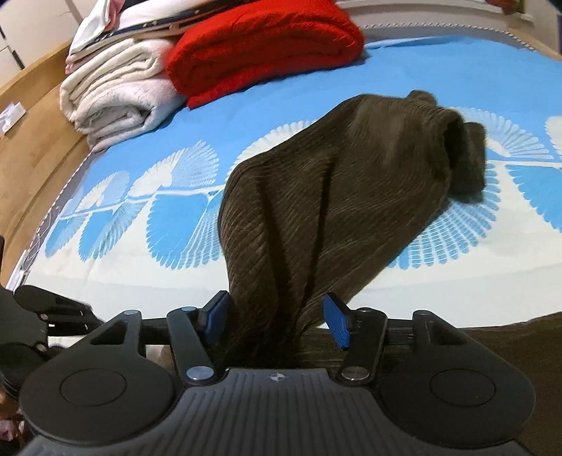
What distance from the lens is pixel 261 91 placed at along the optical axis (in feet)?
2.140

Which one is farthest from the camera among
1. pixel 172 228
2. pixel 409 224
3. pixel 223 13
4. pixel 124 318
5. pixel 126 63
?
pixel 126 63

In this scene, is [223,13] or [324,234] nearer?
[324,234]

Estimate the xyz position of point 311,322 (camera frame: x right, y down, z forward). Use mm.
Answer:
(26, 71, 207)

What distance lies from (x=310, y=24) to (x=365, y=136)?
16.17 inches

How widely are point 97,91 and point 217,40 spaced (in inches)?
21.50

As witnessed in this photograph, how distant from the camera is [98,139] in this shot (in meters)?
0.898

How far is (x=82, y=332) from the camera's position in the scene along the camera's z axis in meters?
0.179

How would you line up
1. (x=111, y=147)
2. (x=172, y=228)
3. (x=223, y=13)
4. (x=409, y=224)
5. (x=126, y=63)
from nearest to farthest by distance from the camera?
(x=409, y=224)
(x=172, y=228)
(x=223, y=13)
(x=126, y=63)
(x=111, y=147)

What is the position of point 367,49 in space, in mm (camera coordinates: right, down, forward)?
(280, -598, 650)

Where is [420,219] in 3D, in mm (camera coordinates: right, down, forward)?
(153, -18, 257)

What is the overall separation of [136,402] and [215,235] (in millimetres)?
336

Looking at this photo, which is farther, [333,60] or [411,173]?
[333,60]

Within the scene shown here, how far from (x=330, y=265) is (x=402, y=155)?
0.542ft

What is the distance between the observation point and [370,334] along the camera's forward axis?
0.252 feet

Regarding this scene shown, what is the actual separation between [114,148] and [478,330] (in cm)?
115.8

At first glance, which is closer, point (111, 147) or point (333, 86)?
point (333, 86)

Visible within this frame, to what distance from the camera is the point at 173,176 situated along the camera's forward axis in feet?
1.688

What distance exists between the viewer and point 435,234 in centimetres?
25.8

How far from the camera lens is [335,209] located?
1.020 feet

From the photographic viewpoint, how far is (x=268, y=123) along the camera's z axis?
519mm

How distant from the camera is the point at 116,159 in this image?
77.2 cm

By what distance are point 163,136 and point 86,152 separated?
2.042 ft
